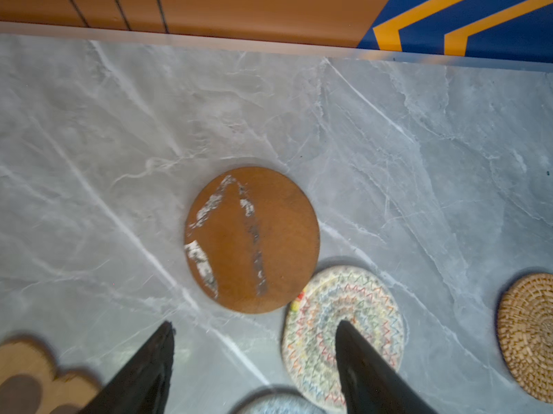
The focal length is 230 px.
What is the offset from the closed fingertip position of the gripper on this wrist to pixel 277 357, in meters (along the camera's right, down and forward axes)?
(0.009, 0.064, 0.096)

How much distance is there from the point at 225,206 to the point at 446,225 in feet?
0.694

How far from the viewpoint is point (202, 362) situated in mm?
177

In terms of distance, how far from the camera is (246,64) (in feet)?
0.696

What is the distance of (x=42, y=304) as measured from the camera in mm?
157

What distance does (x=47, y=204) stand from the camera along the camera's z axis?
16.4 centimetres

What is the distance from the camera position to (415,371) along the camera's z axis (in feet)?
0.706

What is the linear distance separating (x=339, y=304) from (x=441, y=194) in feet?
0.475

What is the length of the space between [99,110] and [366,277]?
0.854 feet

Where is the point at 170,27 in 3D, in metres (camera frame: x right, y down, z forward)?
(-0.103, -0.164, 0.215)

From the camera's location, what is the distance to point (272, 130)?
0.211 m

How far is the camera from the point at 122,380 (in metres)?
0.062

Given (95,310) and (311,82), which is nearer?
(95,310)

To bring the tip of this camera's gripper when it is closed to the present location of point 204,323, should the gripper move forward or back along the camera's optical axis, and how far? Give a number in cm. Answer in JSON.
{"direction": "forward", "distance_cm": 8.6}

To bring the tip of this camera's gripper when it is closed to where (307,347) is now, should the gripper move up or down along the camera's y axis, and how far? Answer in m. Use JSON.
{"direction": "down", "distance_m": 0.056}

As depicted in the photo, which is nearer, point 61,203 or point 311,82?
point 61,203

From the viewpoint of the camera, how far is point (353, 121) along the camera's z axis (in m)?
0.230

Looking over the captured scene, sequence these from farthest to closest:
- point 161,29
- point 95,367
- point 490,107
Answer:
point 490,107 > point 161,29 > point 95,367

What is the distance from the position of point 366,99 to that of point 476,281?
0.632 ft

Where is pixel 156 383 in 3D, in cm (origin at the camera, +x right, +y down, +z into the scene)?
(-4.0, 5.5, 7.5)

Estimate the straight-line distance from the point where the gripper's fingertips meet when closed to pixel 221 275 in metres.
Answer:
0.089

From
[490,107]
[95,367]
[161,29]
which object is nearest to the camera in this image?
[95,367]

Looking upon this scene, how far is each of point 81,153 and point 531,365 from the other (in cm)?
42.8

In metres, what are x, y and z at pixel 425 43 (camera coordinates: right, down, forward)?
(0.164, -0.170, 0.271)

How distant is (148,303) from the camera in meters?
0.173

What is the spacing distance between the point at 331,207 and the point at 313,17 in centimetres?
17.0

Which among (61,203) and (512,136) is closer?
(61,203)
